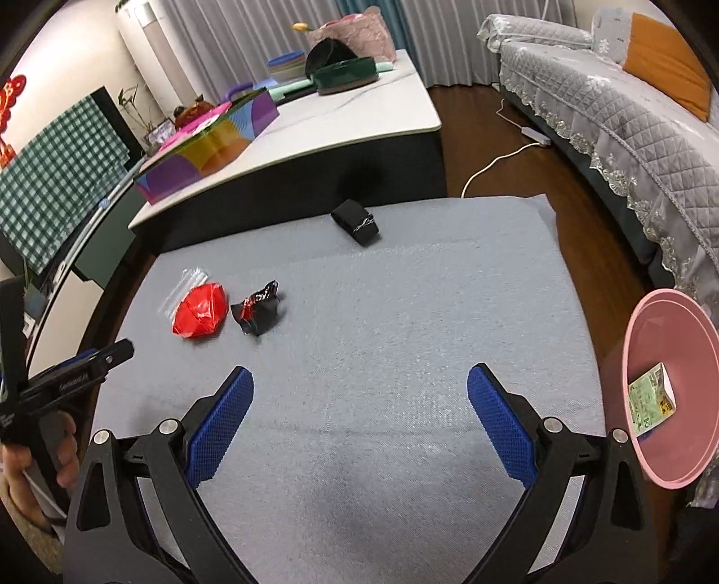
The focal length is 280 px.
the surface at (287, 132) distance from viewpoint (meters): 0.357
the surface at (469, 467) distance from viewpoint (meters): 0.158
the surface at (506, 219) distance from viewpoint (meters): 0.274
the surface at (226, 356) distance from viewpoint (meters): 0.274
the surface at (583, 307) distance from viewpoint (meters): 0.471
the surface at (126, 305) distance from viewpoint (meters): 1.019
